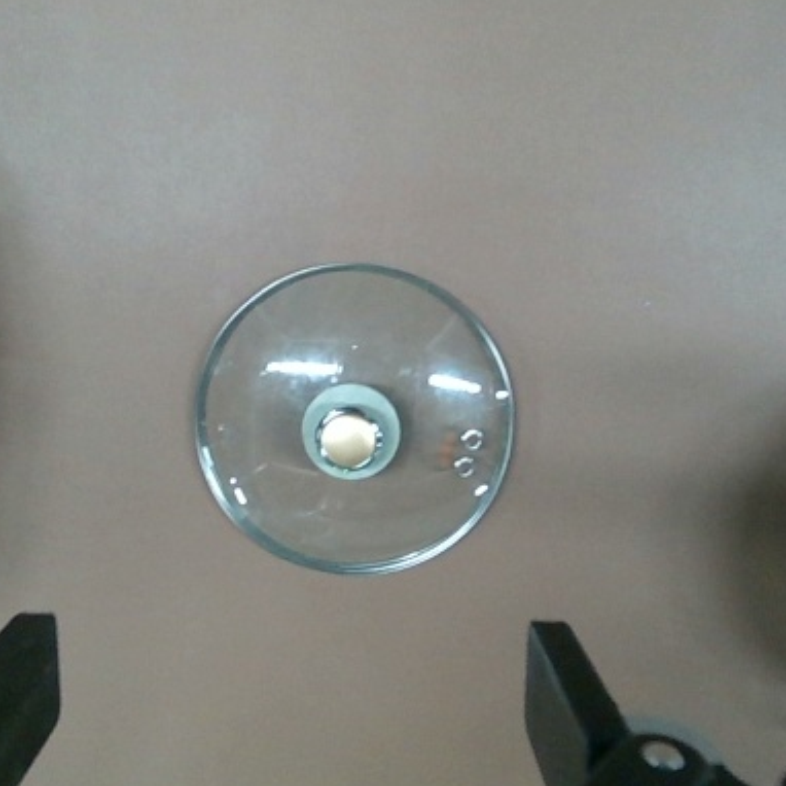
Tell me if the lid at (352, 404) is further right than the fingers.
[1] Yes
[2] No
[1]
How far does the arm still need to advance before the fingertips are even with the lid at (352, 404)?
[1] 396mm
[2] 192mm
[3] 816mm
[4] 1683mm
[1]
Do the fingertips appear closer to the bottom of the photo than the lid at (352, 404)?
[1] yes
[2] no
[1]
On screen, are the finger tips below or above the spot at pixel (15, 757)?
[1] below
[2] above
[2]
